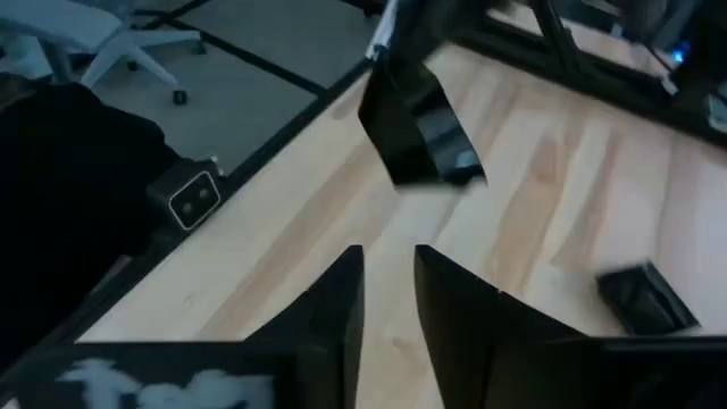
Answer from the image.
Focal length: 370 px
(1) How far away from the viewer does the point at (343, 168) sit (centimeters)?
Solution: around 38.6 centimeters
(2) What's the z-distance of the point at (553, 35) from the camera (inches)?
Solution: around 18.4 inches
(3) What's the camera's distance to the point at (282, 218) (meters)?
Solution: around 0.345 meters
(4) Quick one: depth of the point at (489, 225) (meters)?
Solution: around 0.356 meters
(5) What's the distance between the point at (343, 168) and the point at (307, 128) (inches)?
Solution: around 2.8 inches
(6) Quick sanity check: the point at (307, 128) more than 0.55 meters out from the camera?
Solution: nope
